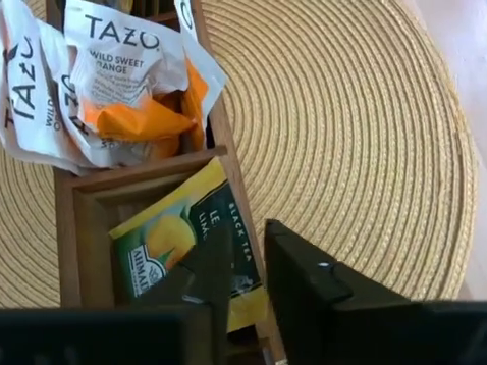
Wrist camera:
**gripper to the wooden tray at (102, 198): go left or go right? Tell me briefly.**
I'm going with left.

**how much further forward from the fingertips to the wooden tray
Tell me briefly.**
3.8 centimetres in the pointing direction.

